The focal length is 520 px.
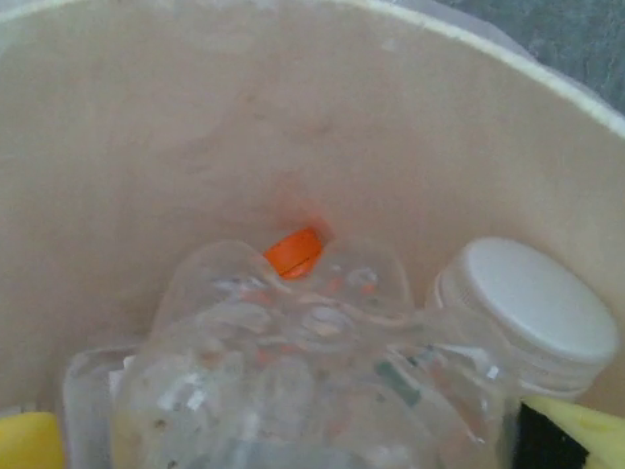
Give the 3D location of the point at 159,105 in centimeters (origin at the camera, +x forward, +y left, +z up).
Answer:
(15.0, 4.5, 3.8)

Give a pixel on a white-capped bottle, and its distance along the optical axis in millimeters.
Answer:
(530, 309), 111 millimeters

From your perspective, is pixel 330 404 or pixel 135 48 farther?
pixel 135 48

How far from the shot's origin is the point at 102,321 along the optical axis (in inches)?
9.77

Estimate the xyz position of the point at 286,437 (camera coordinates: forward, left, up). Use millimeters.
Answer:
(84, 4, -33)

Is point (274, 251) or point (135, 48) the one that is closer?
point (135, 48)

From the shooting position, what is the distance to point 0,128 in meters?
0.144

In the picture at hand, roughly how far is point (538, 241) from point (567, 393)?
0.034m

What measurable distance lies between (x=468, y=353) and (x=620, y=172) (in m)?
0.043

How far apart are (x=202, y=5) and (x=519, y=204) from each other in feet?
0.286

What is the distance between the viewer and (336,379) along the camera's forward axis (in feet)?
0.305

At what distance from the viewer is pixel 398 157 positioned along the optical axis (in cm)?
14.4

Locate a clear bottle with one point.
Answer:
[292,428]

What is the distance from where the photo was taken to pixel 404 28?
11.0cm

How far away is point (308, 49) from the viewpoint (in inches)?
4.92

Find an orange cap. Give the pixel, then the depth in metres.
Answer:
(295, 254), 0.220 metres

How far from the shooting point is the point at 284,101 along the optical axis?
145 millimetres

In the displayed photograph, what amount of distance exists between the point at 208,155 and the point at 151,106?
1.20 inches

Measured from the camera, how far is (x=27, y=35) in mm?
123

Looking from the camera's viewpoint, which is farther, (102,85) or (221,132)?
(221,132)

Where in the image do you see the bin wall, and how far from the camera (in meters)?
(119,136), 0.161 meters
